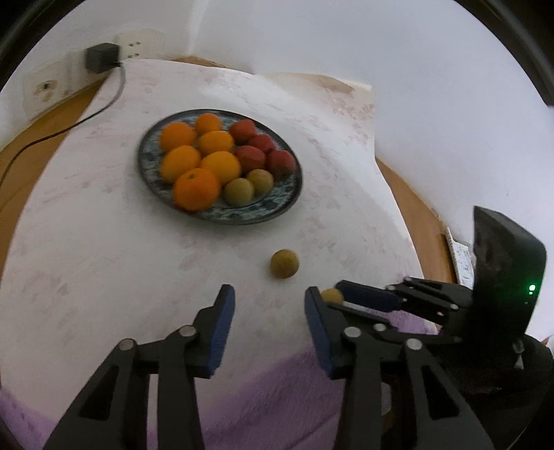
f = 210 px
farther one between the surface at 422,234 and the surface at 142,276 ... the surface at 422,234
farther one between the surface at 106,351 and the surface at 149,243 ... the surface at 149,243
farther one between the surface at 270,320 and the surface at 368,139 ... the surface at 368,139
farther one between the surface at 309,129 and the white cloth seen at 87,242 ... the surface at 309,129
straight-line distance the white cloth seen at 87,242 to the surface at 106,351 ... 0.09 m
spatial distance the surface at 309,129 to the surface at 368,139 ... 0.15 m
